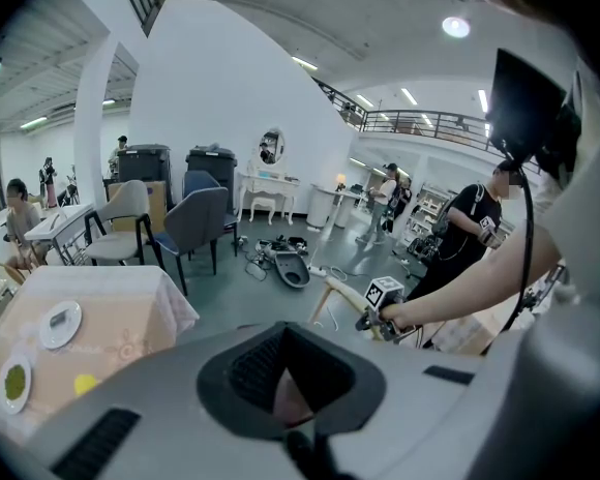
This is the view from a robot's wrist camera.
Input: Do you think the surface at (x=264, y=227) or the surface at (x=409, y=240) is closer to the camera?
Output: From the camera's viewpoint, the closer of the surface at (x=264, y=227) and the surface at (x=409, y=240) is the surface at (x=264, y=227).
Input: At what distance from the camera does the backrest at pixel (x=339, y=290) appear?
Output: Measured from the camera, the backrest at pixel (x=339, y=290) is 0.54 m away.
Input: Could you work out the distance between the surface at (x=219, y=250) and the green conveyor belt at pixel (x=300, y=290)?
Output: I don't see any green conveyor belt in this image.
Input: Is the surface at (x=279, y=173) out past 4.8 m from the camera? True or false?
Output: False.
